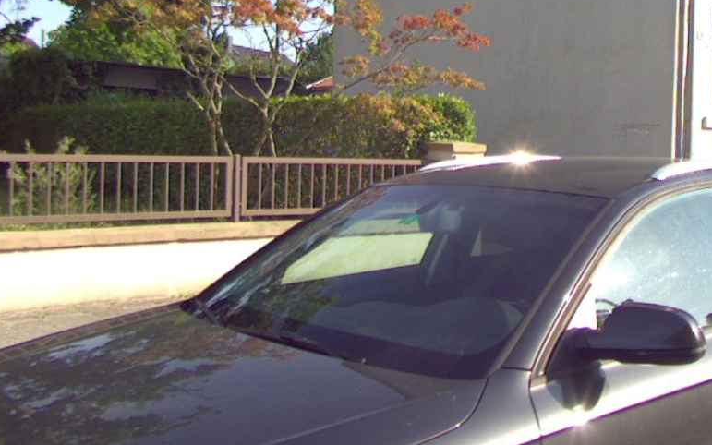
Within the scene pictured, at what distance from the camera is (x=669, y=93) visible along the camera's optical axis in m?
11.5

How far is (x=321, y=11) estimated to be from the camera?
870 centimetres

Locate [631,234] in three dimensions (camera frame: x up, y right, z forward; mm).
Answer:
(-50, 1198, 3915)

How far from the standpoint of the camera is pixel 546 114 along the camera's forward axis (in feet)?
43.4

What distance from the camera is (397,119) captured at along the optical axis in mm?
9684

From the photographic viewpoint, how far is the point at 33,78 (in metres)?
21.9

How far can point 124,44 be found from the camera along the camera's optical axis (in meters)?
29.6

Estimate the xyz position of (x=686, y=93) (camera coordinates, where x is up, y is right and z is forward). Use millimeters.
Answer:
(1596, 4282, 11494)

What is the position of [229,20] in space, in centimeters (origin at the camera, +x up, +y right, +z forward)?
(180, -115, 844)

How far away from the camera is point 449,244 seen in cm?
384

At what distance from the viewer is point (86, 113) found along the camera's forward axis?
664 inches

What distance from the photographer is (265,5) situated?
9266 millimetres

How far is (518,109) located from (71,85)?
12746mm
